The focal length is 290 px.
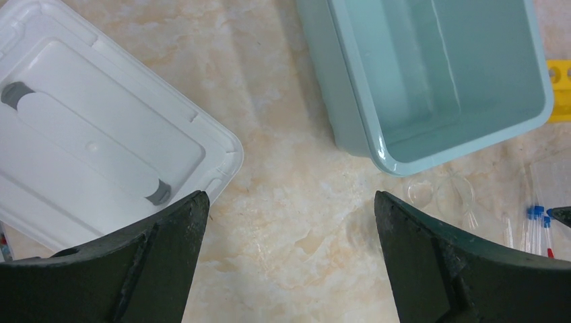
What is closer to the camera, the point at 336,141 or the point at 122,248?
the point at 122,248

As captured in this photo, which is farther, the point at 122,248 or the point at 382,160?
the point at 382,160

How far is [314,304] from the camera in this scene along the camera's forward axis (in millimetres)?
394

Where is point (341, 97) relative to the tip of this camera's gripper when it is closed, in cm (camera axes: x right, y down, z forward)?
(5.4, -8.8, 16.2)

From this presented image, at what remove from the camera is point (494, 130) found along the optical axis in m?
0.289

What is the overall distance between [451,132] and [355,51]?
0.561 ft

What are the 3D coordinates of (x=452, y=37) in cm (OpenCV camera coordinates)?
(20.9, -16.1, 37.3)

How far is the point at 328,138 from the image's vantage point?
39.7 centimetres

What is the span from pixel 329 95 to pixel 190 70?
17.2 centimetres

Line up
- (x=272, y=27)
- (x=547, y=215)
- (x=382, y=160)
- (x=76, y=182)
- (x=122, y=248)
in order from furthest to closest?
(x=547, y=215), (x=272, y=27), (x=76, y=182), (x=382, y=160), (x=122, y=248)

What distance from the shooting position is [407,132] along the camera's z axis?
0.408 meters

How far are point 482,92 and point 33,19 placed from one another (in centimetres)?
52.2

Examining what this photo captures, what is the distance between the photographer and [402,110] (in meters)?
0.419

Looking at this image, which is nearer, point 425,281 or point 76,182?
point 425,281

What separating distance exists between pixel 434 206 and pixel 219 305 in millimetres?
335

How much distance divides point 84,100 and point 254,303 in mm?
318

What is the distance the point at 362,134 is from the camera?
0.290m

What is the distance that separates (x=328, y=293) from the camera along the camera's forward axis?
15.69 inches

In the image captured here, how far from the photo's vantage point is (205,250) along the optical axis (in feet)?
1.185

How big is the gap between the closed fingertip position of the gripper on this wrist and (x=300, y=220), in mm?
247

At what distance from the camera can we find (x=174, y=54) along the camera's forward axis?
351 millimetres

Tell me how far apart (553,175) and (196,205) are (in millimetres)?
606

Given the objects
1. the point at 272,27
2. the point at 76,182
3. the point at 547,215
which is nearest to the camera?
the point at 76,182

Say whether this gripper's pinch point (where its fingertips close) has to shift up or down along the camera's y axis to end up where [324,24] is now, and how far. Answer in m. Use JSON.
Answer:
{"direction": "up", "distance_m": 0.159}

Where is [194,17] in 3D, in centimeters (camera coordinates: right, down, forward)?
(-11.8, -17.8, 35.6)

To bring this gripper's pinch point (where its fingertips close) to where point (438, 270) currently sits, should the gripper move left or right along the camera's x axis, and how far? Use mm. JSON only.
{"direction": "right", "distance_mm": 44}

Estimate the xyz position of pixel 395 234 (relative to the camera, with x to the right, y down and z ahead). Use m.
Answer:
(0.044, 0.030, 0.120)
